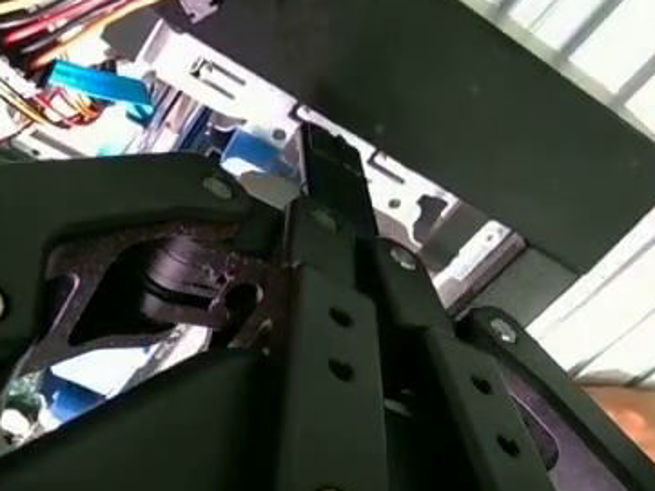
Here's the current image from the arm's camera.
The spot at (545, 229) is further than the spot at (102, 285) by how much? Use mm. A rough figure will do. Roughly 73 millimetres
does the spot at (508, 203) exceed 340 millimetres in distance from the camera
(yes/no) No
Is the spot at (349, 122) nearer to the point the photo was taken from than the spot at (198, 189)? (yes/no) No
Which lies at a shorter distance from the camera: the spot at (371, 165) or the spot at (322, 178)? The spot at (322, 178)
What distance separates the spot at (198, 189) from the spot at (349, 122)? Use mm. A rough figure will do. Roughly 57 millimetres
